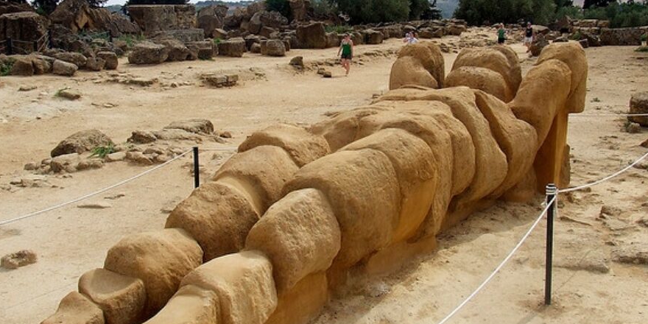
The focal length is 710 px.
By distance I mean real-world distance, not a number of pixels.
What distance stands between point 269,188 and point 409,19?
125 feet

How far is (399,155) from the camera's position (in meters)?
5.31

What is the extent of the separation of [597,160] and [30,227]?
292 inches

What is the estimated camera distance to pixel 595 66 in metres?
19.4

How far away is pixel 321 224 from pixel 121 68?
15511mm

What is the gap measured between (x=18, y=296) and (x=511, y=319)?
3.98 meters

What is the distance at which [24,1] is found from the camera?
3544 centimetres

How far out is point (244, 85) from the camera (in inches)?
721

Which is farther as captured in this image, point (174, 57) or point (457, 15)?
point (457, 15)

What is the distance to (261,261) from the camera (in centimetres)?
428

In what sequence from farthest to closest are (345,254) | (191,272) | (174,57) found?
(174,57) > (345,254) > (191,272)

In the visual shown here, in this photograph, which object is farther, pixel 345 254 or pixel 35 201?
pixel 35 201

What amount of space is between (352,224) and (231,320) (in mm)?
1278

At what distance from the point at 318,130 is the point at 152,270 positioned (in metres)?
2.48

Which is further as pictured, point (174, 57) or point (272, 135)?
point (174, 57)

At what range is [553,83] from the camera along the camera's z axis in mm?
7499

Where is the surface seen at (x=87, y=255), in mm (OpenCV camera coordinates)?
(-2271, 901, 6828)

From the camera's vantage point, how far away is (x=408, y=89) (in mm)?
7338

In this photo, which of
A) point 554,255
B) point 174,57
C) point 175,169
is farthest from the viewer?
point 174,57

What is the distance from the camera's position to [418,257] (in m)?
6.06

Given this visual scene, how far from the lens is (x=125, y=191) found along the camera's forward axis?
8837mm

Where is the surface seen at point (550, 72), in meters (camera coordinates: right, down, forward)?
(2.41, -0.95, 7.54)

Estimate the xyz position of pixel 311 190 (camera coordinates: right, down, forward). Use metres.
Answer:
(-0.08, 0.19, 4.80)
